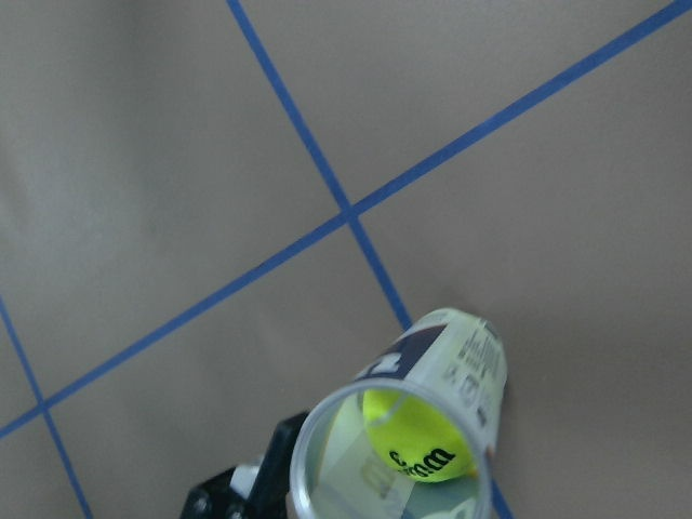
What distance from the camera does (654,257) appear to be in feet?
1.10

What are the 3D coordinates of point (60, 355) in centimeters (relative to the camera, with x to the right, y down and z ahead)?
(-30.0, 10.3, 52.3)

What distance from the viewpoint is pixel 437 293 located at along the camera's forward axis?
0.39 meters

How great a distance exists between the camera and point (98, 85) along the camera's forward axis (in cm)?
48.6

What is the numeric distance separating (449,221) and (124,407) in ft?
1.20

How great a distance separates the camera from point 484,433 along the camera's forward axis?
8.04 inches

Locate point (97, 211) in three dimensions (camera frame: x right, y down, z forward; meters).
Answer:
(-0.247, -0.046, 0.495)

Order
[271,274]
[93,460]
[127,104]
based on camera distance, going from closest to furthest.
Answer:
[271,274] → [127,104] → [93,460]

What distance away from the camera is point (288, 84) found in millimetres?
419

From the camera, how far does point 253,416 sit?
446mm

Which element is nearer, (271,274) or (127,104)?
(271,274)

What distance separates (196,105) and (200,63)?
3.7 cm

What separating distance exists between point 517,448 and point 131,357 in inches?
14.25

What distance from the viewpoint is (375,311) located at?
1.321ft

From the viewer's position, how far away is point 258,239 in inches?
17.14

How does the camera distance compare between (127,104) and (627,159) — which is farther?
(127,104)

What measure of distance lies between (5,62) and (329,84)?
374 mm

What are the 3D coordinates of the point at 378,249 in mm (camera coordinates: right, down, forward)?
(26, -7, 399)

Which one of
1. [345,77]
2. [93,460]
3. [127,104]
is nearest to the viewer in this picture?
[345,77]

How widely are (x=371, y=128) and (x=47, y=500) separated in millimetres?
525

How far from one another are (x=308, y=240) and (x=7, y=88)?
1.263ft

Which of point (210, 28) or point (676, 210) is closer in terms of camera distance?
point (676, 210)

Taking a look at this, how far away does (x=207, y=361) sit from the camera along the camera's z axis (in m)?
0.46
